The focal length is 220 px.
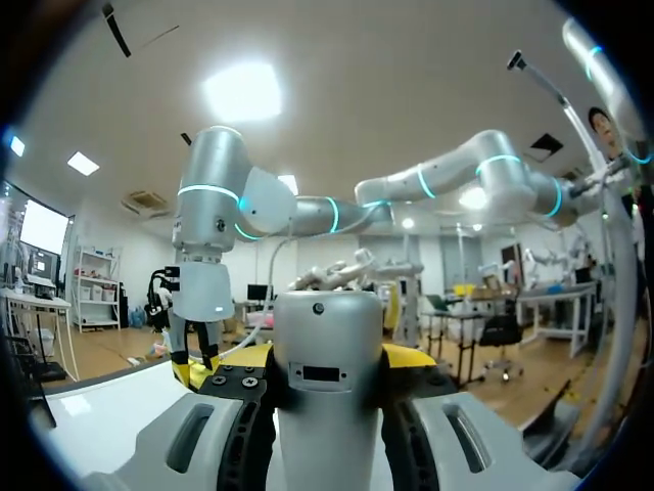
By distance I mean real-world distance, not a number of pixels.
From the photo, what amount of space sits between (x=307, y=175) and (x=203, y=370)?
9.950 feet

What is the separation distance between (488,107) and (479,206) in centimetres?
280.0

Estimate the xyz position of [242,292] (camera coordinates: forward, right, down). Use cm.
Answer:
(450.2, -199.2, 87.8)

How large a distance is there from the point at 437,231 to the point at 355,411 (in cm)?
534.3

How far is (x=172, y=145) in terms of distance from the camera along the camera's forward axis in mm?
1872

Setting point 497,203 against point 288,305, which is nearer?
point 288,305

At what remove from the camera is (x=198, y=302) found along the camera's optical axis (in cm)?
23.3

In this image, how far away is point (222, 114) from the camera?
5.066 feet

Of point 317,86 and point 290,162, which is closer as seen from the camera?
point 317,86

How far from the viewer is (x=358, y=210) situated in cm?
59.7

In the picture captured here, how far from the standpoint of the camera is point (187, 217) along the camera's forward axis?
23.6cm

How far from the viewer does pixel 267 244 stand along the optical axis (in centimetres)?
479.7

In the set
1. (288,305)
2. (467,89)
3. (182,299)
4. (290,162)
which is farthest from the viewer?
(290,162)

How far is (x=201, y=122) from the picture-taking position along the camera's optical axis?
5.478 ft

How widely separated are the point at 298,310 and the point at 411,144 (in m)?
2.746

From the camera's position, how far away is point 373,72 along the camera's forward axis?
4.325 feet

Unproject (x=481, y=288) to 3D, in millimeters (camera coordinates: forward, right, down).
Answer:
(3383, 2860, 692)

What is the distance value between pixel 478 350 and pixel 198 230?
11.133ft

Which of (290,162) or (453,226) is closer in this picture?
(290,162)

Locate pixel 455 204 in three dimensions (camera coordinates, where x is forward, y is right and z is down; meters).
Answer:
(3.768, 2.470, -0.975)

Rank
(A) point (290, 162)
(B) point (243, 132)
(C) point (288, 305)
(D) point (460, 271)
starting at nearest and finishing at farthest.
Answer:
(C) point (288, 305) → (B) point (243, 132) → (A) point (290, 162) → (D) point (460, 271)

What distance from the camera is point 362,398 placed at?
0.073 metres

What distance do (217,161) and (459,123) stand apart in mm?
2527
